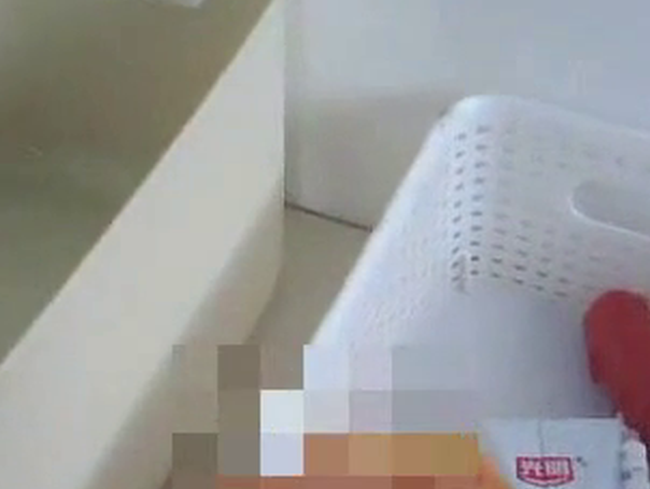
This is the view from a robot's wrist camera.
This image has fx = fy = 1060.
- Using depth, how far is the spot at pixel <33, 26> from the spot at pixel <543, 24>? No need to be exact.
- 197 mm.
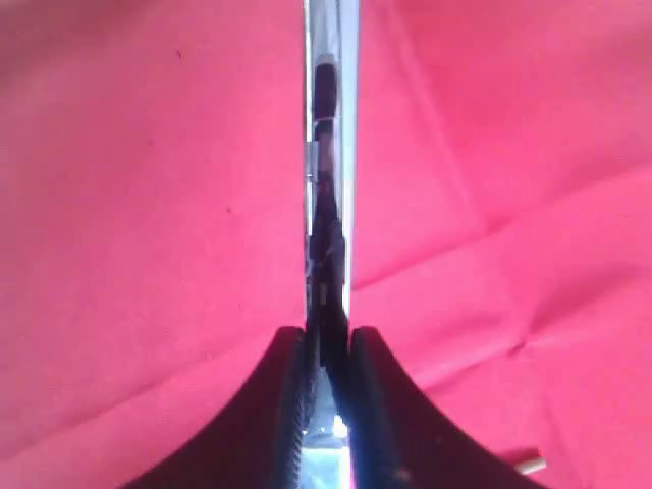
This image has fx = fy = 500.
- Using depth, how far is the spot at pixel <527, 279> from the spot at pixel <113, 52>? No need to be exact.
- 196 mm.
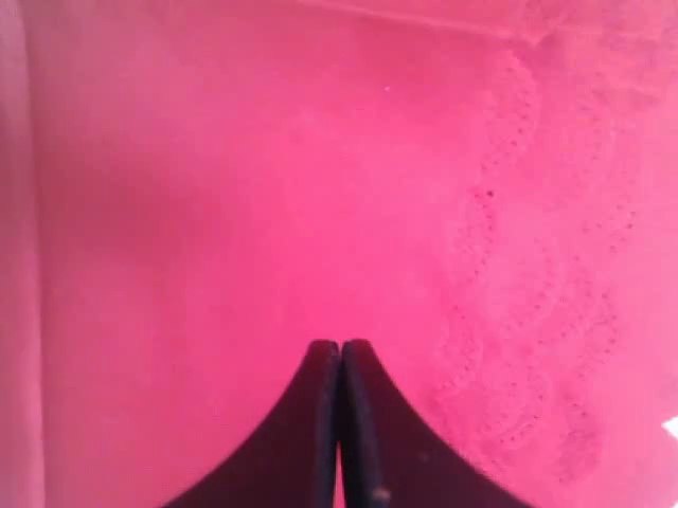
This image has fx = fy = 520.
- Using depth, how far is the spot at pixel <382, 415> from the spot at pixel <308, 131>? No need to be exact.
- 95 mm.
